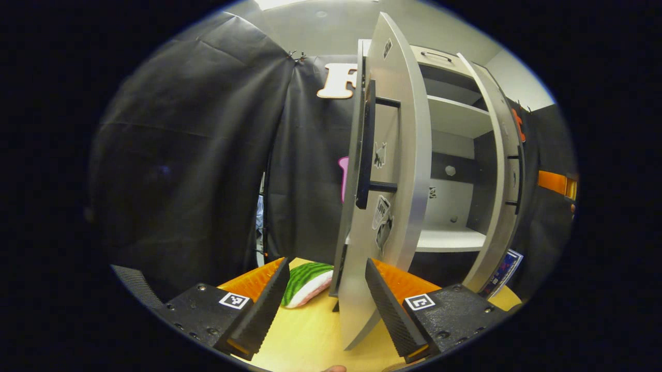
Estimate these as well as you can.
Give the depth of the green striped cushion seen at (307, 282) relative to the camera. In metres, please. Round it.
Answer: 0.46
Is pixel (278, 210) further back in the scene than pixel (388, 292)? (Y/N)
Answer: Y
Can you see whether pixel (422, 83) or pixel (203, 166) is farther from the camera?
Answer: pixel (203, 166)
